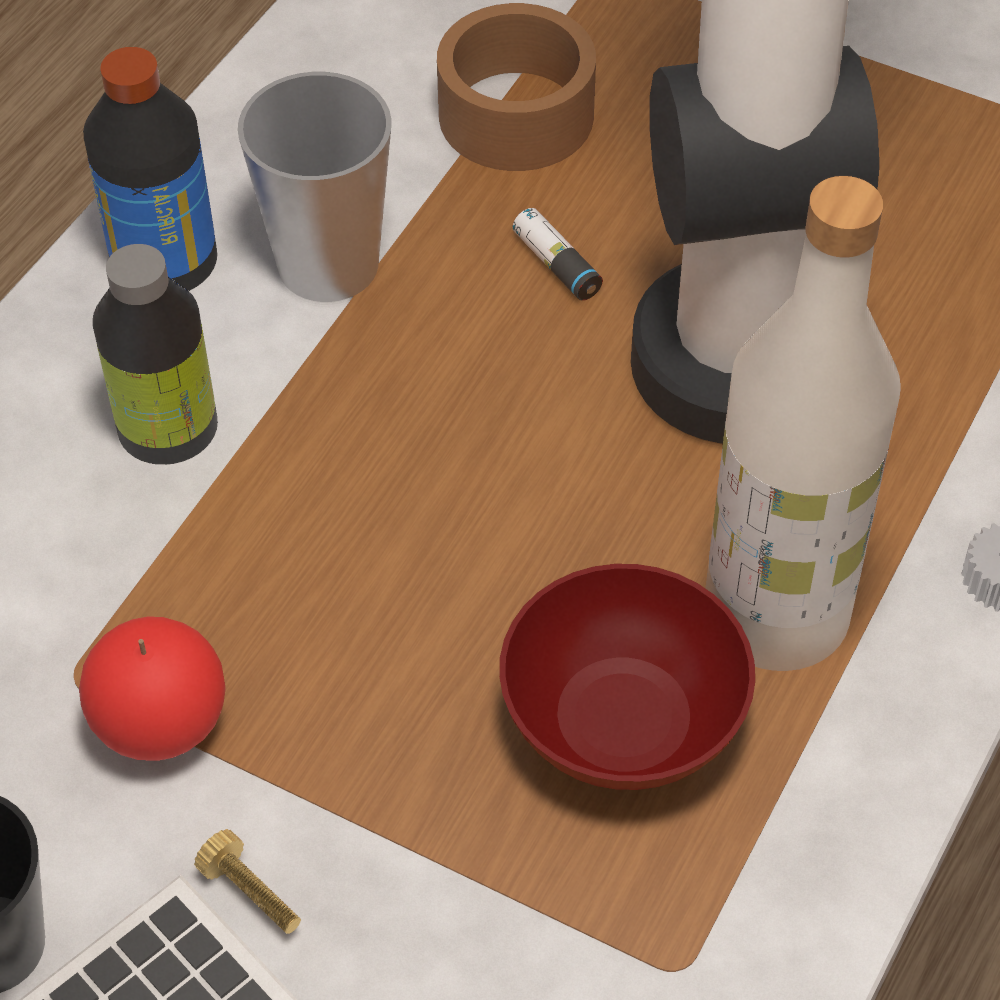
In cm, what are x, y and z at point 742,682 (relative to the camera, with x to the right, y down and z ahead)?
(11.8, 8.9, 109.1)

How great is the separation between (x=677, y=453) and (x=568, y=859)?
0.254 m

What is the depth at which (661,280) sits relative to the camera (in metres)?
1.250

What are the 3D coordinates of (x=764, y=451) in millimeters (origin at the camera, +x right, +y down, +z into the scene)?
(119, -22, 1005)

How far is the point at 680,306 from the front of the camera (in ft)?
3.974

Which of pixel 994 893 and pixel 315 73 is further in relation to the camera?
pixel 994 893

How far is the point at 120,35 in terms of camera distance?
2803 millimetres

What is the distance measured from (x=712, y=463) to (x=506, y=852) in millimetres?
260

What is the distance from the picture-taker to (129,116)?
1198 millimetres

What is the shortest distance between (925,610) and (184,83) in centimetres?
179.4

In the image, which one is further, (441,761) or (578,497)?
(578,497)

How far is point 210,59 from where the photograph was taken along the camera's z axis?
2.777 metres

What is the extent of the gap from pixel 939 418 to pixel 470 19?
0.379 m

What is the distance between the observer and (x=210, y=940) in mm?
1036

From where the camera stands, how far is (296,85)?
1241 millimetres

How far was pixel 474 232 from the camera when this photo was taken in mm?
1319

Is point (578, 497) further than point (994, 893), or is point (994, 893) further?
point (994, 893)
